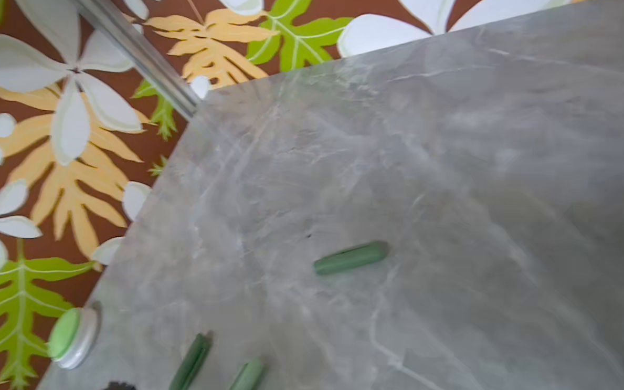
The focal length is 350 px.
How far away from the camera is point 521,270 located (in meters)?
0.248

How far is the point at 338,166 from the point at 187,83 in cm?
43.9

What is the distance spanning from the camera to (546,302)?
9.18 inches

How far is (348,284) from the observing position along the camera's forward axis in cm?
29.9

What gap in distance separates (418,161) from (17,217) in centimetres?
57.9

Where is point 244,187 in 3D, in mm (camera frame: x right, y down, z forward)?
(-88, -9, 447)

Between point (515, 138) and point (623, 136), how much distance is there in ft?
0.176

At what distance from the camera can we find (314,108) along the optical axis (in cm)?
45.5

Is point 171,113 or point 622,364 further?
point 171,113

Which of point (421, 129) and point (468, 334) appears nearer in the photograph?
point (468, 334)

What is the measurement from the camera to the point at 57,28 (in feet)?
1.727

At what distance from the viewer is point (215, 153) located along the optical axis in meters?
0.532

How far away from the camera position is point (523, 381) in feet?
0.706

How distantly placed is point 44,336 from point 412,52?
2.220ft

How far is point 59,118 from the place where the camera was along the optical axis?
0.530m

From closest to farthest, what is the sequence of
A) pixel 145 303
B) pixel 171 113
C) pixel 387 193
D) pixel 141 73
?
pixel 387 193 → pixel 145 303 → pixel 141 73 → pixel 171 113

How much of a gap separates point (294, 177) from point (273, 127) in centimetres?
10.5

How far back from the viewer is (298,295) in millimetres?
317

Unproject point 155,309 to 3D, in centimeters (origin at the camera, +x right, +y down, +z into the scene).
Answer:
(-19.9, 13.6, 41.1)

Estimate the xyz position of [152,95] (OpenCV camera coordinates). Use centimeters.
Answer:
(-31.2, -18.2, 66.1)

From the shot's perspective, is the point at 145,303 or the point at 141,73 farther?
the point at 141,73

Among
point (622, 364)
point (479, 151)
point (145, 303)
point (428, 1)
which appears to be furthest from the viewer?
point (145, 303)

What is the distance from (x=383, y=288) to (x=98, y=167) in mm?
543
